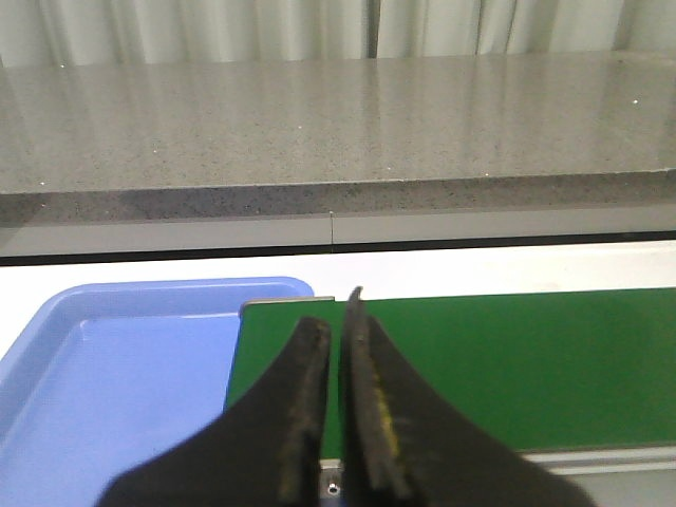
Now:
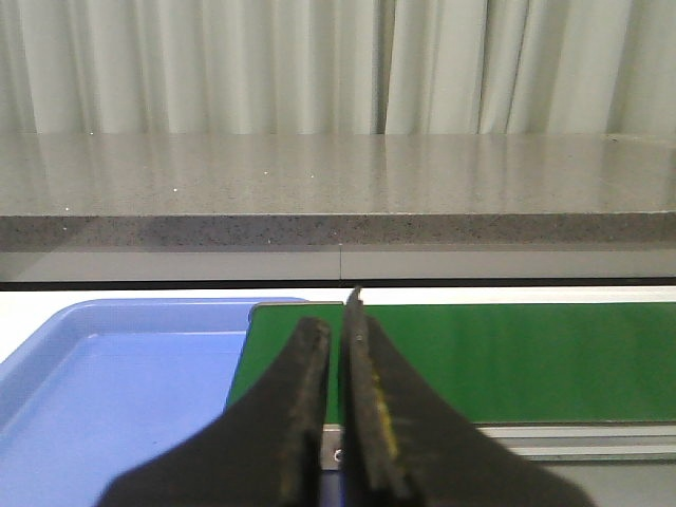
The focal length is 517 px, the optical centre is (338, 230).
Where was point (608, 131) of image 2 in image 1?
[615, 48]
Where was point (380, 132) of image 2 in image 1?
[372, 55]
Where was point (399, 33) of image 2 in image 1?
out of view
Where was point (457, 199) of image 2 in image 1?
[452, 156]
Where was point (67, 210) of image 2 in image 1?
[42, 185]
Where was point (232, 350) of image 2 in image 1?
[228, 337]
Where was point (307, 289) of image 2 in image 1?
[298, 257]
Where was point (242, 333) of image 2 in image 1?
[234, 315]
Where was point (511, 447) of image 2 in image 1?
hidden
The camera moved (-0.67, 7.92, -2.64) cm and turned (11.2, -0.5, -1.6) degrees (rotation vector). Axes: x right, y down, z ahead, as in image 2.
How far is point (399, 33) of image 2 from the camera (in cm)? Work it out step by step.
Same point in image 1: out of view, so can't triangulate
Depth by eye ~ 110.3 cm
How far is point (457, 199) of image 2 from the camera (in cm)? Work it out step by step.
Same point in image 1: (452, 156)
Lens distortion: small
With the camera's turn undone = (452, 156) rotated by (-11.2, 0.5, 1.6) degrees = (456, 261)
Disparity in y = 261 - 199 = 62 px
Pixels from centre = 261 - 230 = 31 px
Depth = (focal length * move down - pixels from centre * move ahead) / disparity = (517 * 7.92 - 31 * (-2.64)) / 62 = (4094.64 - (-81.84)) / 62 = 4176.48 / 62 = 67.4 cm
